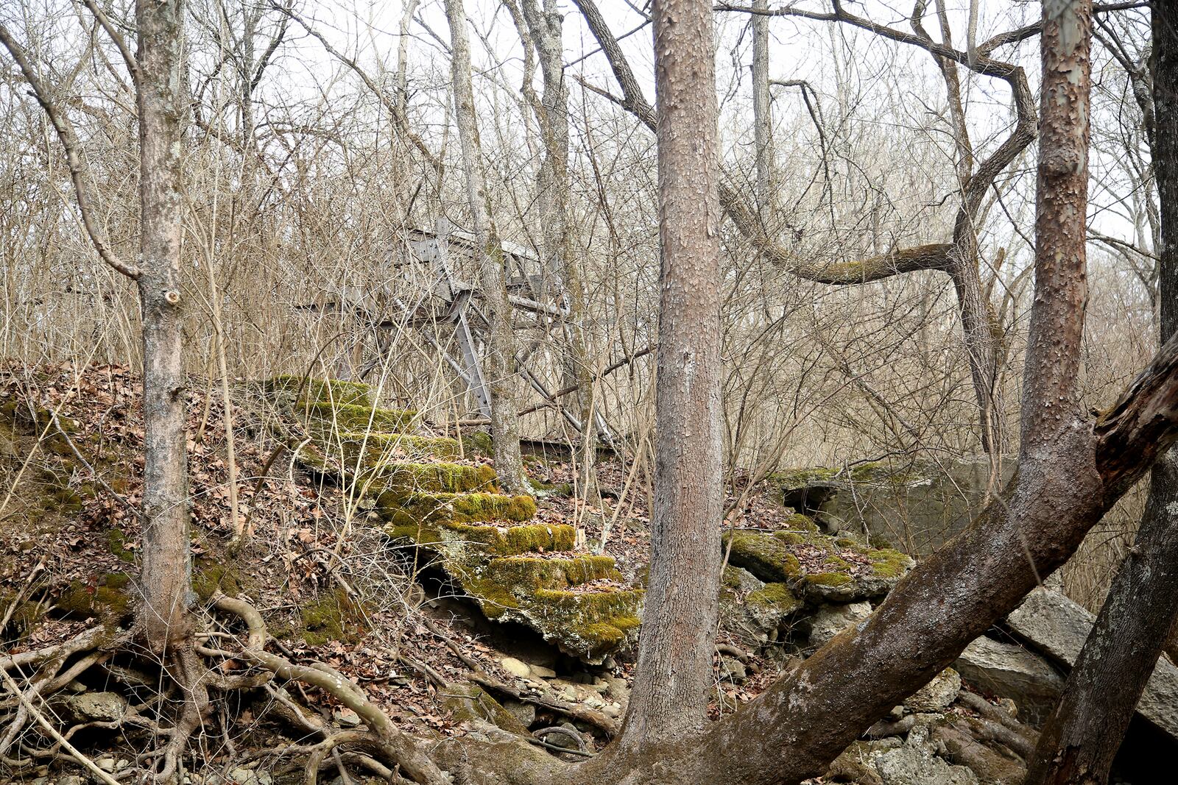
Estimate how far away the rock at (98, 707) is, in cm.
425.4
